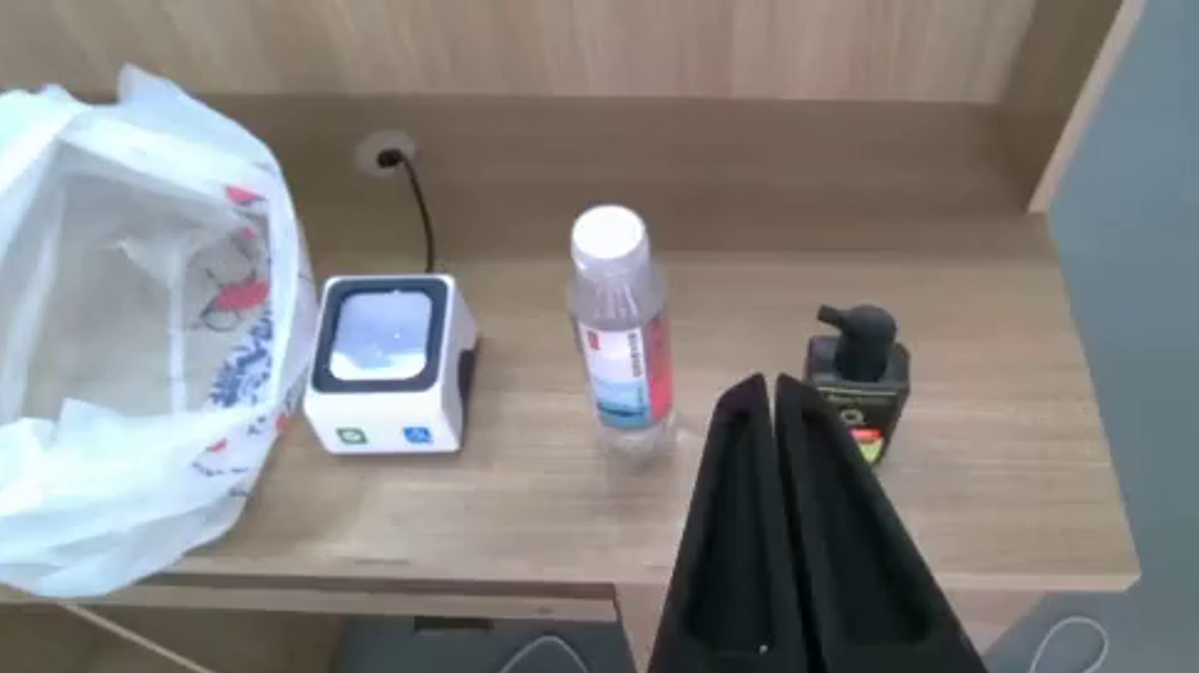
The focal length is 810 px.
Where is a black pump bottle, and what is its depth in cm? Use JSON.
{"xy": [860, 396], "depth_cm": 51.7}
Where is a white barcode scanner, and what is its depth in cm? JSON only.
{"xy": [386, 366], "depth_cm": 54.9}
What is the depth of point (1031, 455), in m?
0.609
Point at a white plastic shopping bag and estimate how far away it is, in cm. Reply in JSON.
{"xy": [80, 336], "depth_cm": 61.7}
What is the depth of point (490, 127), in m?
0.742
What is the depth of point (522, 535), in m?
0.560
